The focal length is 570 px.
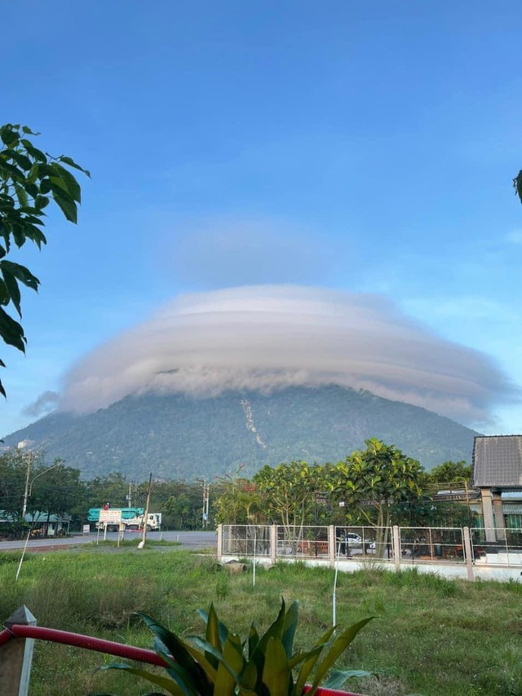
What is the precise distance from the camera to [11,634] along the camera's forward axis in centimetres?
184

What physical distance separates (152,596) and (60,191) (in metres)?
10.6

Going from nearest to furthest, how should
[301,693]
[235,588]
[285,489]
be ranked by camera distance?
1. [301,693]
2. [235,588]
3. [285,489]

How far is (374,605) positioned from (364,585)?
4.22 m

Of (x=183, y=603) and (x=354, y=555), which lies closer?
(x=183, y=603)

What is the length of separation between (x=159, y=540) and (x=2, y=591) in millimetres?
40128

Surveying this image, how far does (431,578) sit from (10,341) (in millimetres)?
16688

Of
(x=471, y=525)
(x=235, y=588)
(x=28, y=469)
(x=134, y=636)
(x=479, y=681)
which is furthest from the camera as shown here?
(x=28, y=469)

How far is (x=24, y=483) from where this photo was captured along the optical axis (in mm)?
54250

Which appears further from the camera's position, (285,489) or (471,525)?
(285,489)

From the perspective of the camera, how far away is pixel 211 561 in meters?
21.8

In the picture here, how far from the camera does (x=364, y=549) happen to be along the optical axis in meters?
21.0

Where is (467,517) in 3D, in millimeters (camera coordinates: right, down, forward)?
(8563, 7009, 23703)

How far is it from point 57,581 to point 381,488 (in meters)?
14.4

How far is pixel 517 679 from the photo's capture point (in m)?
6.74

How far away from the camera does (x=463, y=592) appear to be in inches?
585

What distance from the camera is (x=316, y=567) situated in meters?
19.5

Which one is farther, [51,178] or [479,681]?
[479,681]

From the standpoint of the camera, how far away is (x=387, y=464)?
22422mm

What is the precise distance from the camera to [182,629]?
31.1 ft

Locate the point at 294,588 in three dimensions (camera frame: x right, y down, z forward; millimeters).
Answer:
(911, 6466, 15406)

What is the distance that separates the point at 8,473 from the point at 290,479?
3601 cm

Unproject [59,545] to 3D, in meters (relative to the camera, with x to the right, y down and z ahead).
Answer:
(-13.97, 13.75, 39.78)
